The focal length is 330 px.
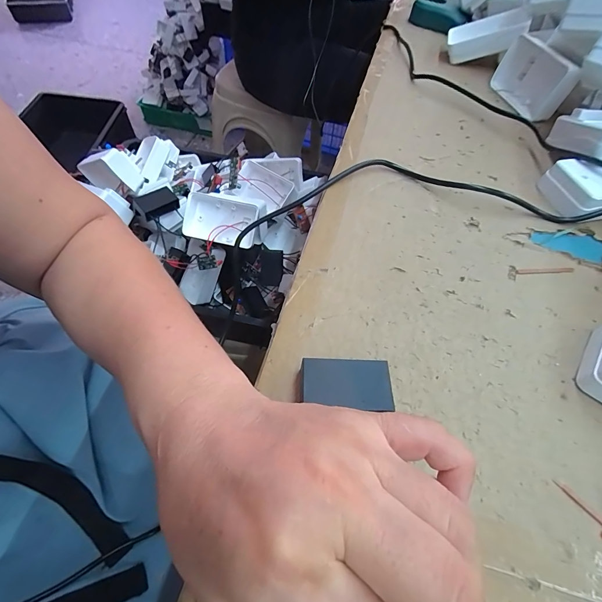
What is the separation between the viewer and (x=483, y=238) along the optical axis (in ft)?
0.894

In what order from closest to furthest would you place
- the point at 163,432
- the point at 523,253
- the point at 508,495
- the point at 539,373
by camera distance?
the point at 163,432 → the point at 508,495 → the point at 539,373 → the point at 523,253

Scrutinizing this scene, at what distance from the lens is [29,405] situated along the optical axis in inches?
11.22

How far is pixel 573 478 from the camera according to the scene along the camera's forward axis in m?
0.178

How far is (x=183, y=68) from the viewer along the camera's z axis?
59.30 inches

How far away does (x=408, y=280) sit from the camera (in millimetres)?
242

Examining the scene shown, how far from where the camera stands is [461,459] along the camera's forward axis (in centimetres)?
12.3

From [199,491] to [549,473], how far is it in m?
0.184

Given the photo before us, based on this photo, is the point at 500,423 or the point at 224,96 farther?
the point at 224,96

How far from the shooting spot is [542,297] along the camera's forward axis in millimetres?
241

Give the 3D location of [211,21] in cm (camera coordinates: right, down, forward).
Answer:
(-32.7, -102.4, 122.3)

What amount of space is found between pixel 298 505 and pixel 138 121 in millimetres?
2005

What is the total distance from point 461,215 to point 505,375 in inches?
5.54

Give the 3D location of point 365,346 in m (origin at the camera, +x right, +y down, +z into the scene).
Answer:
(0.041, 0.029, 0.212)

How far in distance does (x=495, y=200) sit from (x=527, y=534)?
246mm

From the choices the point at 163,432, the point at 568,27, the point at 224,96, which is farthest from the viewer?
the point at 224,96

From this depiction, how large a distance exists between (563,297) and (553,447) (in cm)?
11.4

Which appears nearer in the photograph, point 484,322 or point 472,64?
point 484,322

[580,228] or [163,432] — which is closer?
[163,432]

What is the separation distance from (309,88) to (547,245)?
738 millimetres

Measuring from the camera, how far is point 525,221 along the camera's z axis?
28.6cm

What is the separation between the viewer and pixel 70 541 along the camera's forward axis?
31.7cm

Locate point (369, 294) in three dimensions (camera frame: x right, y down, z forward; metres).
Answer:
(0.048, -0.005, 0.234)
